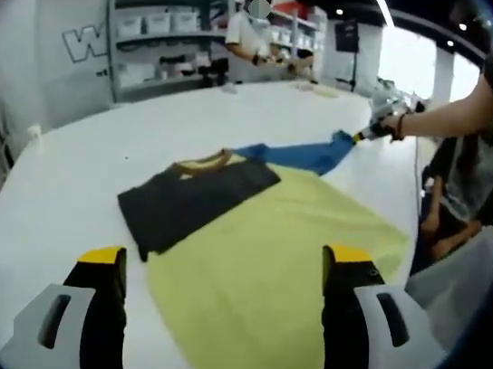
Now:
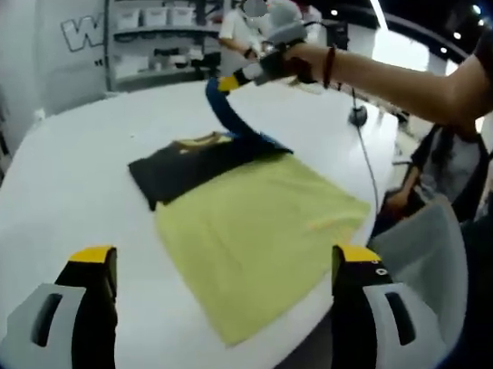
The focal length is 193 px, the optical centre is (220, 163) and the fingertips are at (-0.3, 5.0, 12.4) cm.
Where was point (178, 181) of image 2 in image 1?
[177, 220]
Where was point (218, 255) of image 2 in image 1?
[223, 316]
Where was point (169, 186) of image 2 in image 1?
[165, 227]
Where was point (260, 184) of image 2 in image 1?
[281, 221]
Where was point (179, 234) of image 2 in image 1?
[176, 296]
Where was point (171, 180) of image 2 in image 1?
[168, 218]
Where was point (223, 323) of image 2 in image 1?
out of view
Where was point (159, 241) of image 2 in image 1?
[151, 300]
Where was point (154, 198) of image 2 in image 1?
[146, 244]
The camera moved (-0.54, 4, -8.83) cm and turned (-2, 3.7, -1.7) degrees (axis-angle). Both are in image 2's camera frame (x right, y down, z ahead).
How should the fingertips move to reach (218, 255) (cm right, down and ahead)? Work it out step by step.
Match in image 1: (223, 316)
Lens distortion: too large to triangulate
Estimated depth ≈ 24.7 cm
Right of the camera ≈ -0.3 cm
Down from the camera ≈ 12.9 cm
From the fingertips = (right, down, depth) - fingertips = (-0.3, 12.9, 24.7) - (-0.3, 5.0, 12.4) = (0.0, 7.9, 12.3) cm
Between the fingers? no
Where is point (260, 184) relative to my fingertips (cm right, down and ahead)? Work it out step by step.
Match in image 1: (281, 221)
Lens distortion: too large to triangulate
Estimated depth ≈ 37.6 cm
Right of the camera ≈ 7.9 cm
Down from the camera ≈ 4.4 cm
From the fingertips = (right, down, depth) - fingertips = (7.9, 4.4, 37.6) - (-0.3, 5.0, 12.4) = (8.2, -0.6, 25.2) cm
Between the fingers? no
